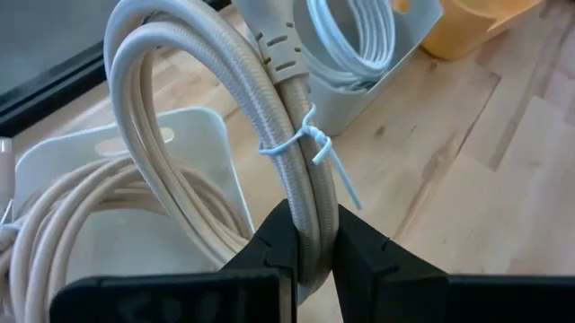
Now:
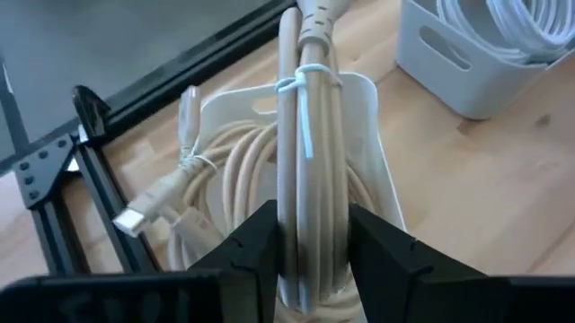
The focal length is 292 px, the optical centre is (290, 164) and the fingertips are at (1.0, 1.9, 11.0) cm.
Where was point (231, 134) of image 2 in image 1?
[50, 192]
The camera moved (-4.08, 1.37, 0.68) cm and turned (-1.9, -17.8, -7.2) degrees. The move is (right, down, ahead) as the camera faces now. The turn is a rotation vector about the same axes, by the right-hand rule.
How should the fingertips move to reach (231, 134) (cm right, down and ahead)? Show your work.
In image 1: (50, 192)
Lens distortion: small
With the camera's turn undone = (50, 192) rotated by (1.9, 17.8, 7.2) degrees = (174, 158)
Shift in x = 174 - 231 = -57 px
Pixels from centre = 174 - 290 = -116 px
Depth = (focal length * move right - pixels from centre * move ahead) / shift = (292 * (-4.08) - (-116) * 0.68) / (-57) = (-1191.36 - (-78.88)) / (-57) = -1112.48 / (-57) = 19.5 cm
Right of the camera = (x - centre x) * depth / focal length = (231 - 290) * 19.5 / 292 = -3.9 cm
Down from the camera = (y - centre y) * depth / focal length = (134 - 164) * 19.5 / 292 = -2.0 cm
From the fingertips = (right, down, depth) - fingertips = (-3.9, -2.0, 19.5) - (1.0, 1.9, 11.0) = (-4.9, -3.9, 8.5) cm
Between the fingers? no
